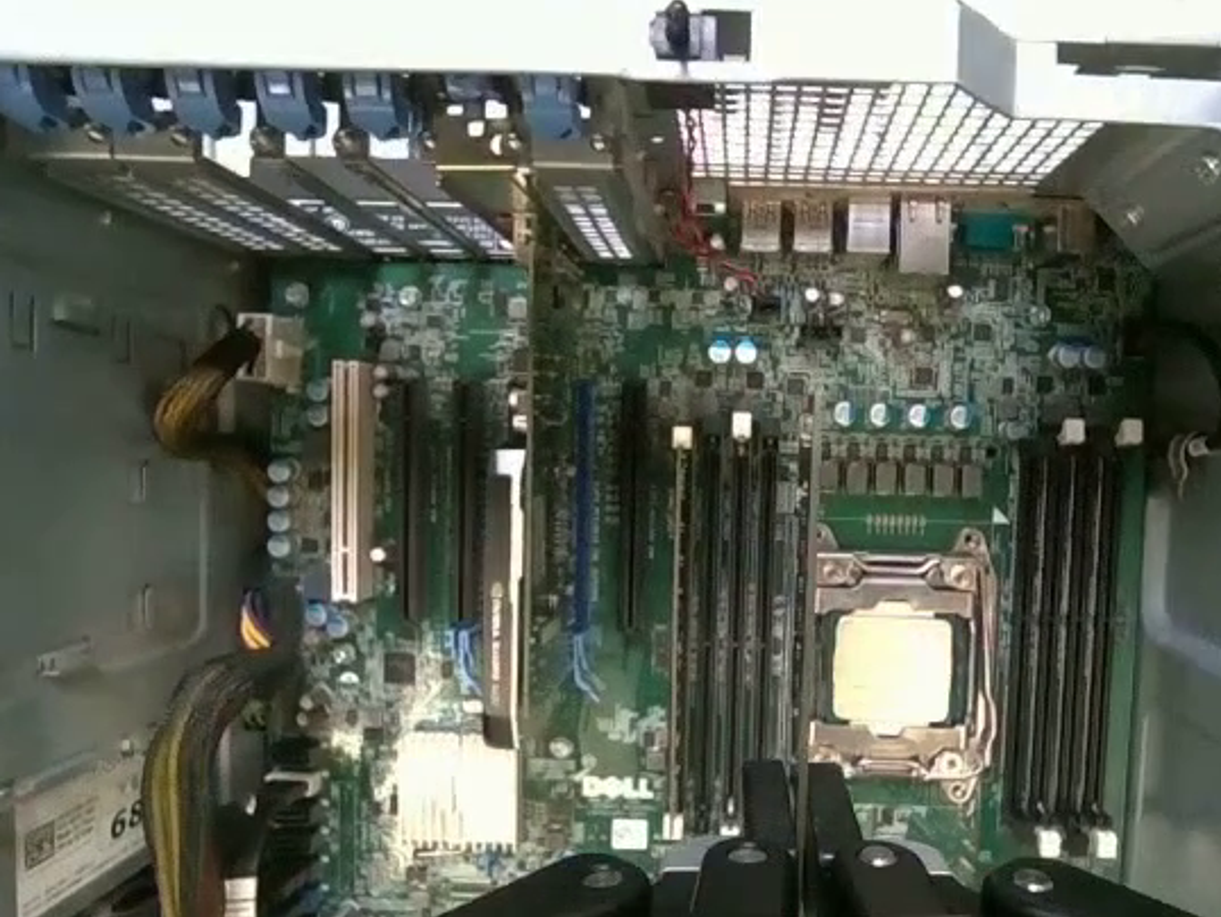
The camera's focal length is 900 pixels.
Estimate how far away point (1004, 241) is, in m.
0.32
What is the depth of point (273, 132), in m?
0.21
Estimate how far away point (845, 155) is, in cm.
25.7
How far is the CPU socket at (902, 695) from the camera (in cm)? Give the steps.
Real size ≈ 8.2 cm
Edge pixels: (901, 776), (904, 554)
Size in pixels = √((904 - 901)² + (776 - 554)²) = 222 px
Depth = focal length · real size / size in pixels = 900 · 8.2 / 222 = 33.2 cm
